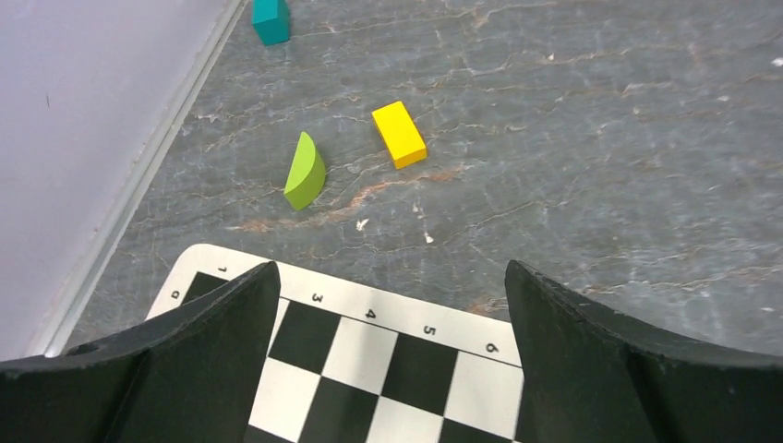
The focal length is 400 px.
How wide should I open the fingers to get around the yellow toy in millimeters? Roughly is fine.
25
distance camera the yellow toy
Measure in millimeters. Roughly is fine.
284
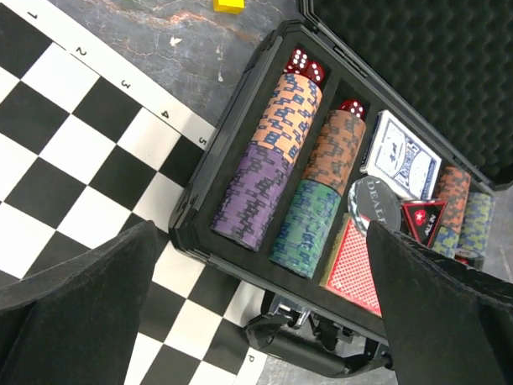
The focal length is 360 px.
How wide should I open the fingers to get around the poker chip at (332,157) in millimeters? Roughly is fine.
35
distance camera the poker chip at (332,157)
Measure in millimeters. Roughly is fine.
286
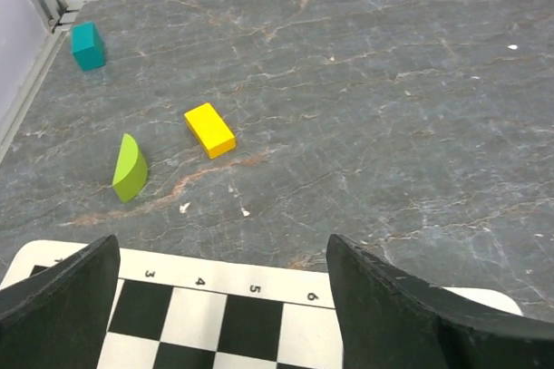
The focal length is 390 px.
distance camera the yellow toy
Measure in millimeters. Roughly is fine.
329
